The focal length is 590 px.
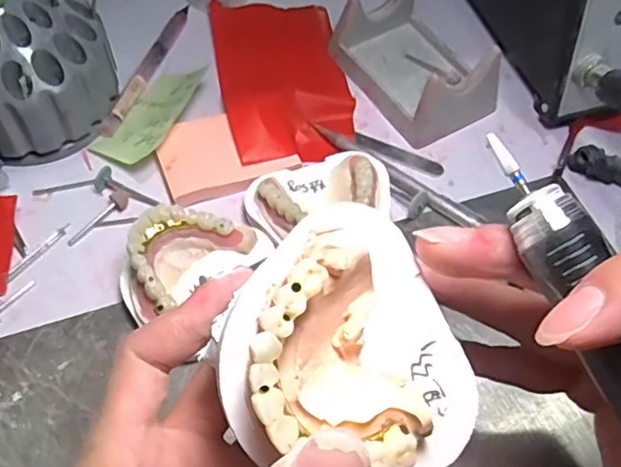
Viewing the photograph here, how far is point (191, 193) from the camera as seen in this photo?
0.330 metres

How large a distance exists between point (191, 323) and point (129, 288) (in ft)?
0.404

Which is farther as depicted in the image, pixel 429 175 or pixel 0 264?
pixel 429 175

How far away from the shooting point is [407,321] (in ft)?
0.550

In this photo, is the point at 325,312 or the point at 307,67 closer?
the point at 325,312

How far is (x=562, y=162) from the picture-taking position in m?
0.364

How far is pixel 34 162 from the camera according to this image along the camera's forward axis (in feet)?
1.140

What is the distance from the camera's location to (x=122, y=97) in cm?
36.7

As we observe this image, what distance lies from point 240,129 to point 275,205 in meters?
0.071

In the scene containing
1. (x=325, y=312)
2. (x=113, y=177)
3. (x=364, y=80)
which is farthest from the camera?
(x=364, y=80)

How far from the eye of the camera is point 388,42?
0.410 metres

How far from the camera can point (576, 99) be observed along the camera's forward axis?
36.0 cm

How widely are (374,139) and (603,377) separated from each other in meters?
0.247

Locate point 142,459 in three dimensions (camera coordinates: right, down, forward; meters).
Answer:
(-0.047, 0.064, 0.161)

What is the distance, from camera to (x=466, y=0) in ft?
1.479

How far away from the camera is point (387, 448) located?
0.466 feet

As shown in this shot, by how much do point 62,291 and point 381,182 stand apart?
0.180 m

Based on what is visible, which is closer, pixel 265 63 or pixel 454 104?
pixel 454 104

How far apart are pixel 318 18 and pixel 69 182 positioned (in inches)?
8.30

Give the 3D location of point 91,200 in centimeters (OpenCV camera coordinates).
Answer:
(-12.3, -1.8, 33.5)

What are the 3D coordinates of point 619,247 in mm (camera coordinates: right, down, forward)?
(174, 8, 335)

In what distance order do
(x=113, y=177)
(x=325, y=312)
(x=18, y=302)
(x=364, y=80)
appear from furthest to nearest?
1. (x=364, y=80)
2. (x=113, y=177)
3. (x=18, y=302)
4. (x=325, y=312)

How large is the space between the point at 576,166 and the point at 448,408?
0.798ft
